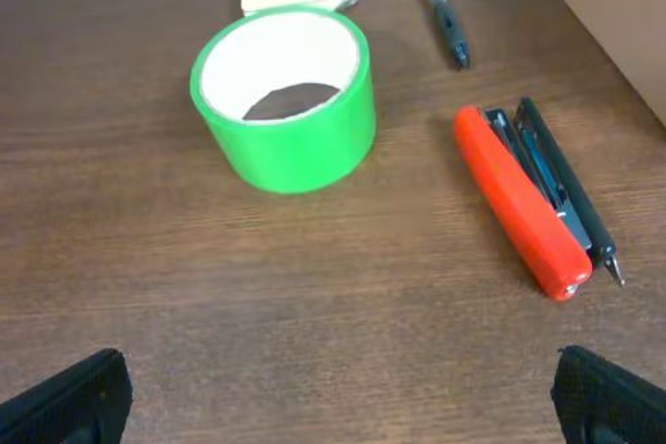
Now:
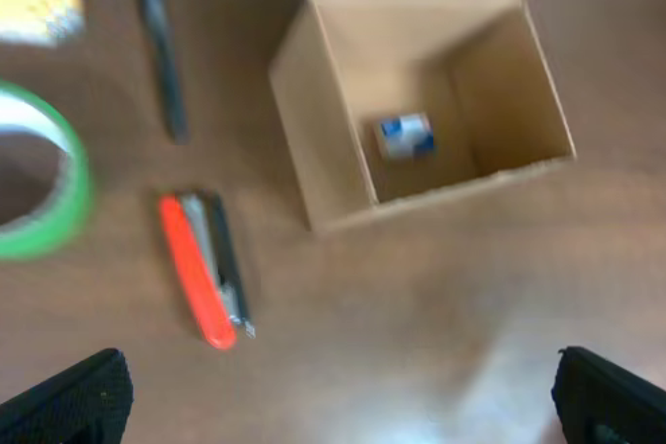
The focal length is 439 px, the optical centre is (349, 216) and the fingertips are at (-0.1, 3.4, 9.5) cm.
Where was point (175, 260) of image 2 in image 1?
[485, 180]
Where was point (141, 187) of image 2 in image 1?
[429, 119]
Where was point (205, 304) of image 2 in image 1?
[542, 229]
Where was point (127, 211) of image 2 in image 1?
[414, 143]
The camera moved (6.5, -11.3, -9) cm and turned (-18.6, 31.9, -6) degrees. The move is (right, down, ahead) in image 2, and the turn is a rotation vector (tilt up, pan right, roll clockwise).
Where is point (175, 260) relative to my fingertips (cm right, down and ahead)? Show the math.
Same point in image 1: (485, 180)
Lens distortion: small
Corrected for the turn = (485, 180) rotated by (18.6, -31.9, 6) degrees = (244, 28)
Parallax in y = 28 - 260 = -232 px
Pixels from centre = 28 - 216 = -188 px
Depth = (focal length * move down - pixels from centre * move ahead) / parallax = (439 * (-11.3) - (-188) * (-9)) / (-232) = (-4960.7 - 1692) / (-232) = -6652.7 / (-232) = 28.7 cm
Right of the camera = (x - centre x) * depth / focal length = (175 - 349) * 28.7 / 439 = -11.4 cm
Down from the camera = (y - centre y) * depth / focal length = (260 - 216) * 28.7 / 439 = 2.9 cm
From the fingertips = (right, down, depth) - fingertips = (-11.4, 2.9, 28.7) - (-0.1, 3.4, 9.5) = (-11.3, -0.5, 19.2) cm
Between the fingers? no
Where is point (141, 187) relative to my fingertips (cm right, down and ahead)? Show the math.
Same point in image 1: (429, 119)
Lens distortion: small
Corrected for the turn = (429, 119) rotated by (18.6, -31.9, 6) degrees = (188, -66)
Parallax in y = -66 - 187 = -253 px
Pixels from centre = -66 - 216 = -282 px
Depth = (focal length * move down - pixels from centre * move ahead) / parallax = (439 * (-11.3) - (-282) * (-9)) / (-253) = (-4960.7 - 2538) / (-253) = -7498.7 / (-253) = 29.6 cm
Right of the camera = (x - centre x) * depth / focal length = (141 - 349) * 29.6 / 439 = -14.0 cm
Down from the camera = (y - centre y) * depth / focal length = (187 - 216) * 29.6 / 439 = -2.0 cm
From the fingertips = (right, down, depth) - fingertips = (-14.0, -2.0, 29.6) - (-0.1, 3.4, 9.5) = (-13.9, -5.4, 20.1) cm
Between the fingers? no
